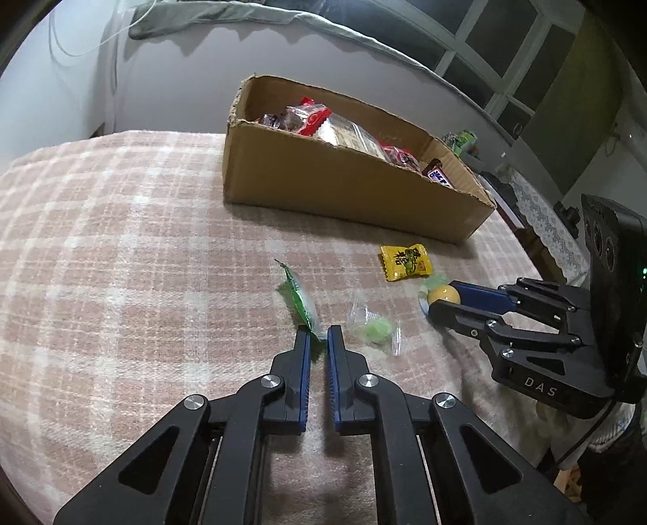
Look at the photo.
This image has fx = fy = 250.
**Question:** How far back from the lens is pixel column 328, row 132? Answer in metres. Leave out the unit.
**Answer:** 0.192

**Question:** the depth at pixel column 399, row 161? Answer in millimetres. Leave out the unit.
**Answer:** 242

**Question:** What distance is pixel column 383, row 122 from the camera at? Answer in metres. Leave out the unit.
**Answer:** 0.282

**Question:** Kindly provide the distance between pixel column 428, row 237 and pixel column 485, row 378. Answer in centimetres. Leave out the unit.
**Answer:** 14.5

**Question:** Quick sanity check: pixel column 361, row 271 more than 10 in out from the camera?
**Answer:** No

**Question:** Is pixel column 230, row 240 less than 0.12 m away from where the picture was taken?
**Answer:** No

